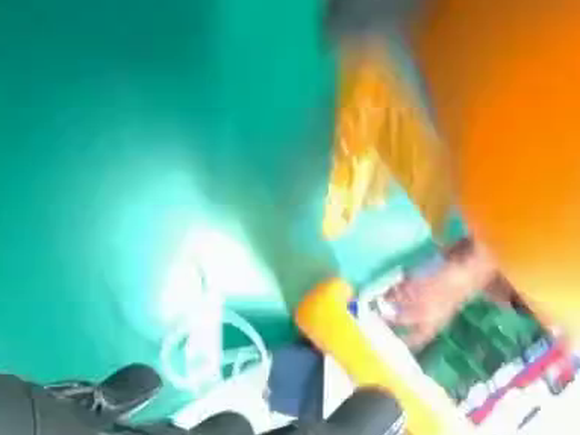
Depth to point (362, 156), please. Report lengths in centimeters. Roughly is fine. 58 centimeters.
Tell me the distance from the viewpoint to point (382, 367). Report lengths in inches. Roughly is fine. 28 inches.
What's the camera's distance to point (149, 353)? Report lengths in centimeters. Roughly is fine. 61 centimeters.
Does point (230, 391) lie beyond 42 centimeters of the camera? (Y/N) Y.
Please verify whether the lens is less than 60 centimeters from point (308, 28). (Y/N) Y.
